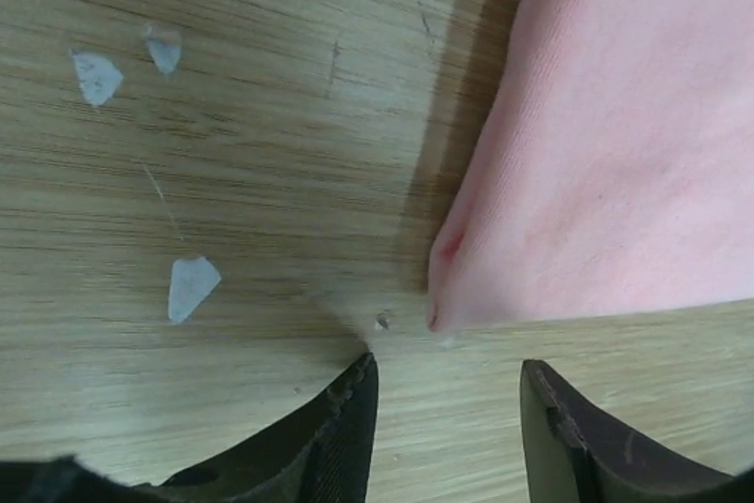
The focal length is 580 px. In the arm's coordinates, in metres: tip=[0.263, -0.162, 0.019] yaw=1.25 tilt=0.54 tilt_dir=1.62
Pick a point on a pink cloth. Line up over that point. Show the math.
Pink cloth: pixel (707, 127)
Going straight down, the gripper lands at: (430, 338)
Error right in the image ≈ 0.063 m
Error up in the image ≈ 0.056 m
Image right, in the arm's axes = (cos(yaw), sin(yaw)) = (cos(1.25), sin(1.25)) = (0.315, 0.949)
Image up, in the arm's axes = (-sin(yaw), cos(yaw)) = (-0.949, 0.315)
Move = error right × image right + error up × image up = 0.063 × (0.315, 0.949) + 0.056 × (-0.949, 0.315) = (-0.033, 0.077) m
Goal = tip + move = (0.263, -0.162) + (-0.033, 0.077) = (0.230, -0.085) m
Length of the move = √((-0.033)² + 0.077²) = 0.084 m
Lined up already (within 0.02 m)? 0.084 ≥ 0.02, so no
